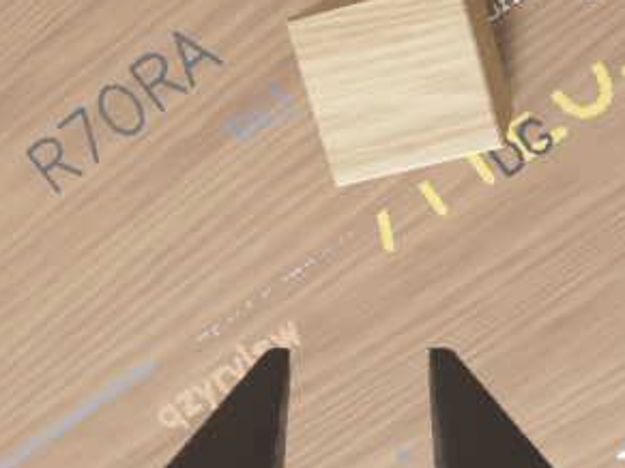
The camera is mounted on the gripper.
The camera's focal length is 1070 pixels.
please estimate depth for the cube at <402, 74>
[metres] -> 0.299
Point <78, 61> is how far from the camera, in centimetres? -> 37.6
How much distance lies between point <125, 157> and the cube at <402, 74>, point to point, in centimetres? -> 12.6
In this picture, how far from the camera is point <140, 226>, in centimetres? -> 39.1
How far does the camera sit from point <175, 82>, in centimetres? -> 37.0
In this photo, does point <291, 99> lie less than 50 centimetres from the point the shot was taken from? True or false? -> True.
